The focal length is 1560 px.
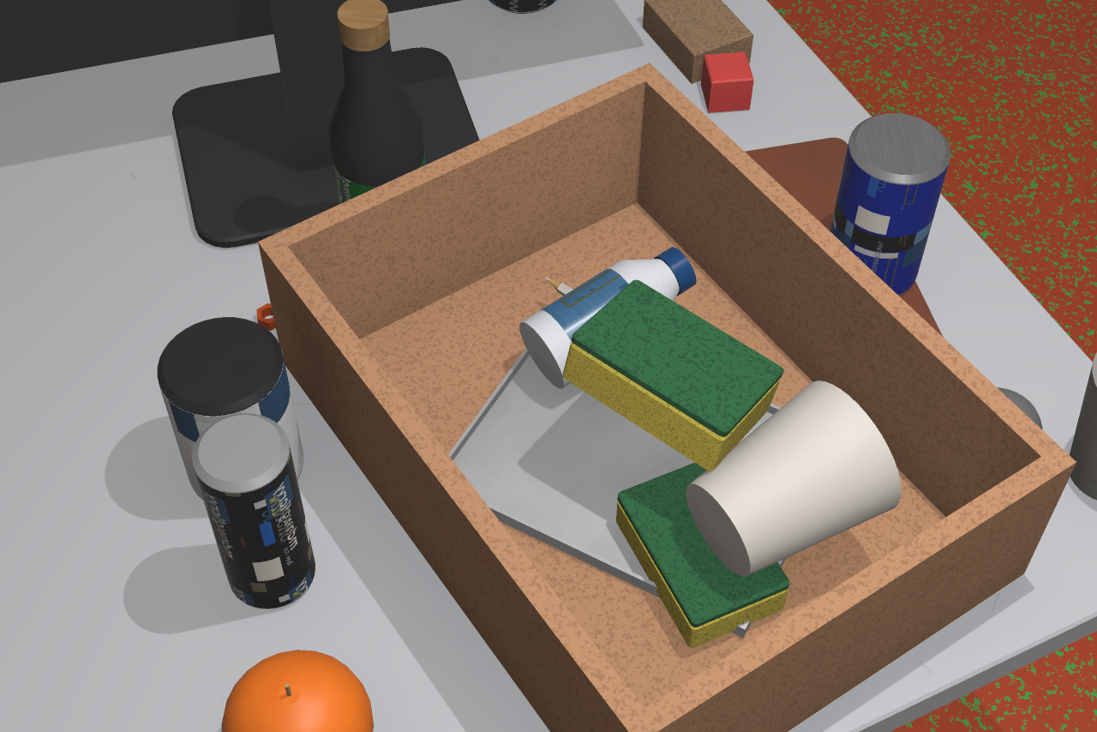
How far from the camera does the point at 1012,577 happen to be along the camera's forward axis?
95.0cm

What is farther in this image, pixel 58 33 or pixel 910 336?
pixel 58 33

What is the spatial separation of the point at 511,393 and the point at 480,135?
25.5 centimetres

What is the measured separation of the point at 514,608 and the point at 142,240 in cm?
45.7

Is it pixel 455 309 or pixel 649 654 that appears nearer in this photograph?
pixel 649 654

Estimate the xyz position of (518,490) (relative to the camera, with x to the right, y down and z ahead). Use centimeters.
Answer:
(-1.9, 7.9, 99.0)

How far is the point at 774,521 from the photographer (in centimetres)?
87.3

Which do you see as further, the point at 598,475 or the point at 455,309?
the point at 455,309

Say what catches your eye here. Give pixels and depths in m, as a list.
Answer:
- cup (795, 482): 0.875 m
- cube (727, 82): 1.192 m

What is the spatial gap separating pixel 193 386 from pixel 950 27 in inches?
63.83

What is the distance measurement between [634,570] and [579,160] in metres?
0.295

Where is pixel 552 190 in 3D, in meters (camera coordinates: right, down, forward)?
(0.003, -0.121, 1.082)

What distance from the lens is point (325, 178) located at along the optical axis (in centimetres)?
115.5

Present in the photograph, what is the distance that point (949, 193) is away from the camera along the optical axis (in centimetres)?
203.5

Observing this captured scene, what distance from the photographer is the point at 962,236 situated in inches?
44.74

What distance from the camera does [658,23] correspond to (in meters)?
1.249

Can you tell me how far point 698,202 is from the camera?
3.519 ft

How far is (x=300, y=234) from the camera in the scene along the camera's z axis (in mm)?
971
